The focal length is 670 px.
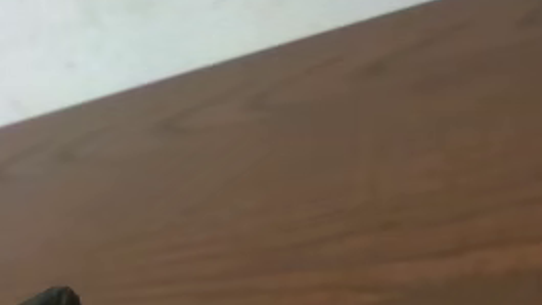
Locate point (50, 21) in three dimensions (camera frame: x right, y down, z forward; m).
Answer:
(-0.215, -0.132, 0.710)

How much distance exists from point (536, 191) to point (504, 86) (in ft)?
0.358

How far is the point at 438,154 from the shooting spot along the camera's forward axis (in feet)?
1.305

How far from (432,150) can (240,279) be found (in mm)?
137

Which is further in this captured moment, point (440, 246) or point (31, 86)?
point (31, 86)

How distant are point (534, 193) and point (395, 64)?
0.664 ft

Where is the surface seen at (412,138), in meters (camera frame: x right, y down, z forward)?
(0.092, -0.009, 0.424)

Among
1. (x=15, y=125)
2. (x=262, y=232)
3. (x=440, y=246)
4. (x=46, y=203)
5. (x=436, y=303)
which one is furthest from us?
(x=15, y=125)

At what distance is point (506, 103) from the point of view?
406mm

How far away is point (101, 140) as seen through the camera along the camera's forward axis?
0.630 meters

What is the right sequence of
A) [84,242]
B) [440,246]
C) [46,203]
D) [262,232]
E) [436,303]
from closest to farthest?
[436,303] < [440,246] < [262,232] < [84,242] < [46,203]

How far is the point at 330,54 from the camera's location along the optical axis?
57.3 cm

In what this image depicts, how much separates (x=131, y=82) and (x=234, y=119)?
0.217 m

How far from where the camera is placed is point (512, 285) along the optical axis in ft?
0.976

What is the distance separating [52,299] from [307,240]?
30.0 centimetres

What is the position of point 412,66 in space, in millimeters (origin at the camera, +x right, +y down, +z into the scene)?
(108, -66, 497)

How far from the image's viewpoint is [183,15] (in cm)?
66.6

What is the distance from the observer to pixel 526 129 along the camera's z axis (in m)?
0.377

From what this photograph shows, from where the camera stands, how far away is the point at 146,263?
1.462 ft

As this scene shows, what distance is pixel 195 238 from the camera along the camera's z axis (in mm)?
444

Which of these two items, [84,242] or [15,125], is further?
[15,125]

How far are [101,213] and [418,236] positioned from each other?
0.262 meters

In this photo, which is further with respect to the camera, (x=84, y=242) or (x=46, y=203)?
(x=46, y=203)
